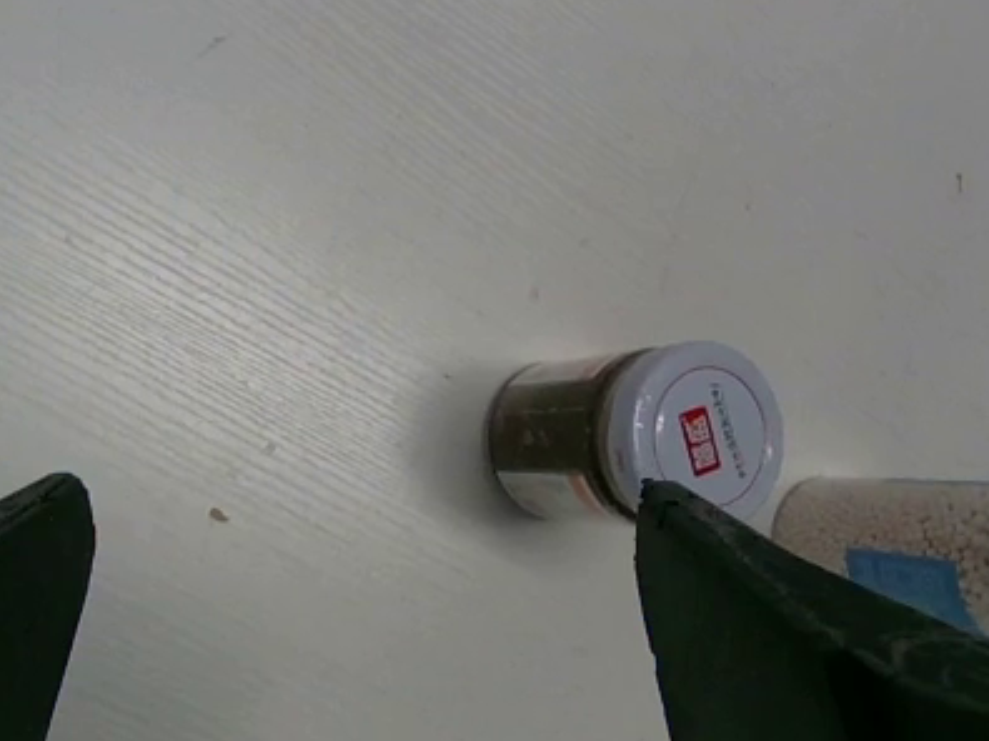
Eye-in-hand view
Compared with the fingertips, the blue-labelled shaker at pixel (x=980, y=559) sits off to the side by 8 inches right.
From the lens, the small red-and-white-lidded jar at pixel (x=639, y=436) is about 12 inches away.
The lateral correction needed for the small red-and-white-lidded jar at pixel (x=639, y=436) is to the right.
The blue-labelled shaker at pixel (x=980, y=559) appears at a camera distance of 14 inches.
